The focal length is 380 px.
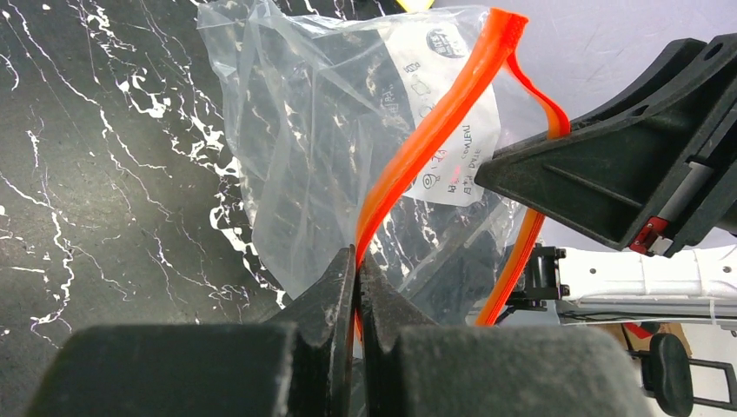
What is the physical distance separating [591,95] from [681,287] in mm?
341

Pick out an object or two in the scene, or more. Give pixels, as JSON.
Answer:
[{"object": "red-orange zipper", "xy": [434, 130]}]

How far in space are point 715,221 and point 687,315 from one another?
0.652m

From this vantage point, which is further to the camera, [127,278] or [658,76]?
[127,278]

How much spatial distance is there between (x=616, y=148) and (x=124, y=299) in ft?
1.124

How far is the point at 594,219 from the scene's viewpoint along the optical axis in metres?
0.192

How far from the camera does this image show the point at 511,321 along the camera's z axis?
0.634 metres

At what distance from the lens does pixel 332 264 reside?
12.7 centimetres

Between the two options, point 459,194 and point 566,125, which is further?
point 459,194

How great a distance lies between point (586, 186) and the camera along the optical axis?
0.191 metres

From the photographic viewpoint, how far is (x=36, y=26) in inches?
11.11

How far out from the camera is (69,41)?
11.58 inches

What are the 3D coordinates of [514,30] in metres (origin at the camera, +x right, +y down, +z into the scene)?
(0.049, -0.058, 0.118)

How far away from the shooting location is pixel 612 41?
1.842 ft

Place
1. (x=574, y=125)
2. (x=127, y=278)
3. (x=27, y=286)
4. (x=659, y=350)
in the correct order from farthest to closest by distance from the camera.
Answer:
(x=659, y=350), (x=127, y=278), (x=27, y=286), (x=574, y=125)

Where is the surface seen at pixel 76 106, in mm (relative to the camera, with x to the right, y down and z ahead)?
(-224, -83, 291)

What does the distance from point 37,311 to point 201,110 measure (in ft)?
0.675

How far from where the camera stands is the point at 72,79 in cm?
29.2
